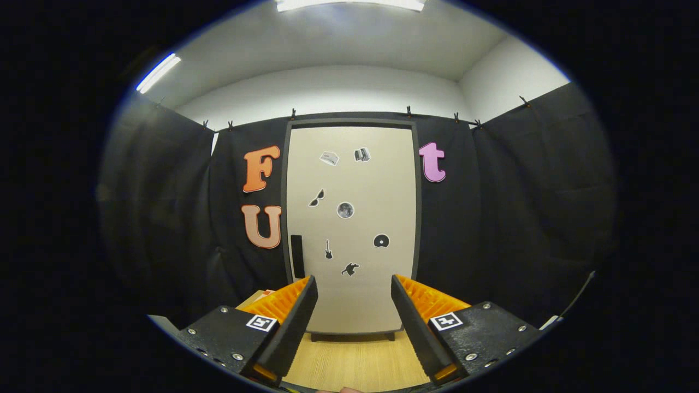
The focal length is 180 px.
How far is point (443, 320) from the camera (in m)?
0.063
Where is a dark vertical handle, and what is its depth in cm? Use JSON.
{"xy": [297, 257], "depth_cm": 43.9}
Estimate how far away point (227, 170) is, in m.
0.996
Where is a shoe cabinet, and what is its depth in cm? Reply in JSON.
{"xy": [349, 230], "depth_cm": 45.3}
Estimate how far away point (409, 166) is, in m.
0.457
